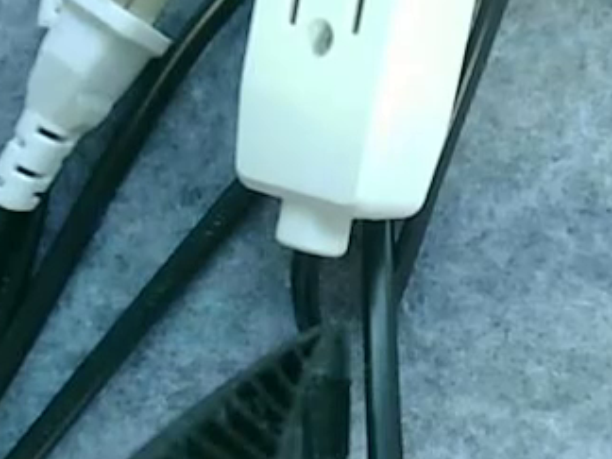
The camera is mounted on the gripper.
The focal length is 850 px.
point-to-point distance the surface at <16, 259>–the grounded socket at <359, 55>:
2.7 inches
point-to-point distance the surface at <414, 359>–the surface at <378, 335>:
0.8 inches
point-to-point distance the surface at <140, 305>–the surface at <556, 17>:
3.4 inches
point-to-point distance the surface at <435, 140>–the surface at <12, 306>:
3.0 inches
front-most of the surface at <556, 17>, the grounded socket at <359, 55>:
The grounded socket at <359, 55>
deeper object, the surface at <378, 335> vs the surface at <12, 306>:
The surface at <12, 306>
